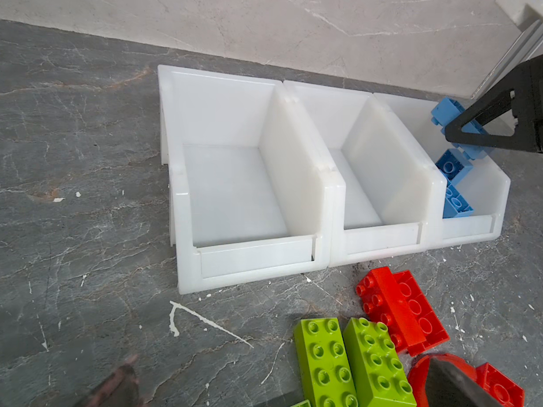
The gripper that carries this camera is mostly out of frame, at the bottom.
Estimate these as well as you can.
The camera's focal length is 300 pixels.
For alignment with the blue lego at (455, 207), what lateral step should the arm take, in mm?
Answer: Right: 196 millimeters.
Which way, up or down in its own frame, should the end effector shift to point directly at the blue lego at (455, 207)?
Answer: Down.
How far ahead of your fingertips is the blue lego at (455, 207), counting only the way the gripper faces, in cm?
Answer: 24.1 centimeters.
